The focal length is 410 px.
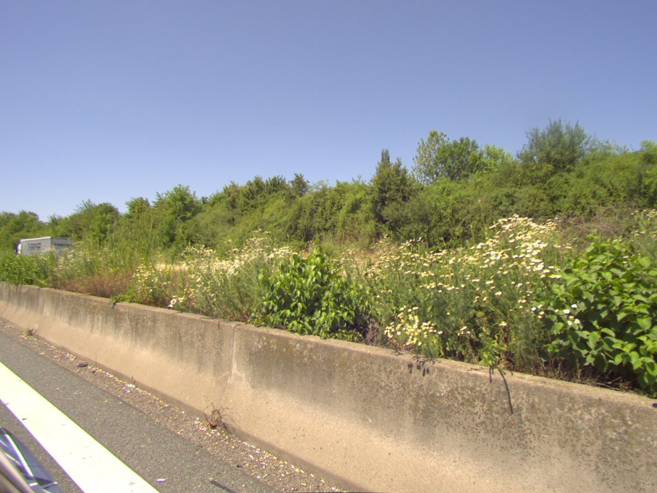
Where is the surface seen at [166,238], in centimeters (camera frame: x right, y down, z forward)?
(-2089, -94, 5345)

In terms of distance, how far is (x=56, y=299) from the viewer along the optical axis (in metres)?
7.16

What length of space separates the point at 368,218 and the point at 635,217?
61.0 feet

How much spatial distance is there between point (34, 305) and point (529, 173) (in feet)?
110

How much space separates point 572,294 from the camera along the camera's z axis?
2147mm

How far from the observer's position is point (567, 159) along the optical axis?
85.7ft

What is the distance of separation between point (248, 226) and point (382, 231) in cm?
1666

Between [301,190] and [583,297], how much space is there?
38995mm

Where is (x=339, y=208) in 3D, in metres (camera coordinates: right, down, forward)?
(1.06, -3.30, 37.06)

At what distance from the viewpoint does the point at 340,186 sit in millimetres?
38451

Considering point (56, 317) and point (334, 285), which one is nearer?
point (334, 285)

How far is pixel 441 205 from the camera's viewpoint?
28156 mm

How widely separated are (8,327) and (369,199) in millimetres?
29611

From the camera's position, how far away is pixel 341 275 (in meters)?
3.54

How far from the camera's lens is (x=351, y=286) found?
360 centimetres

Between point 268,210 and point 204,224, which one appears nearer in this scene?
point 268,210

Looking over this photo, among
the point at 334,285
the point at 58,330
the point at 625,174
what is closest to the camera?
the point at 334,285

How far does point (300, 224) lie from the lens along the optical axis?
37.7m

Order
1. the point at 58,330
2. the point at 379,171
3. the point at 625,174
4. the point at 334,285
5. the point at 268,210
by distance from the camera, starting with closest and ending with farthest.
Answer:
the point at 334,285
the point at 58,330
the point at 625,174
the point at 379,171
the point at 268,210

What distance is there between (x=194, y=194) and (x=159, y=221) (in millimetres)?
9151

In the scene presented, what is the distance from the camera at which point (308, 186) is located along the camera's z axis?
137 ft

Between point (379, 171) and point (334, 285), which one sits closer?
point (334, 285)

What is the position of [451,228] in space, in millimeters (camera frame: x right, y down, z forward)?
(8453, -1188, 27823)
